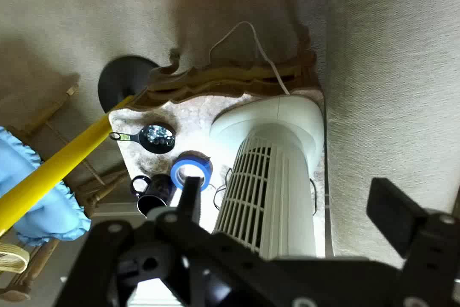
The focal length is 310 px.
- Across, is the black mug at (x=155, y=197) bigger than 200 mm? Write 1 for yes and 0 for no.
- 0
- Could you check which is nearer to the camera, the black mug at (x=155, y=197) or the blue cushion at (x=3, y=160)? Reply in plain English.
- Of the blue cushion at (x=3, y=160) and the black mug at (x=155, y=197), the one nearer the lens is the black mug.
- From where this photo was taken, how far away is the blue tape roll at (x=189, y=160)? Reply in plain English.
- From where the picture was taken, the blue tape roll at (x=189, y=160) is about 802 mm away.
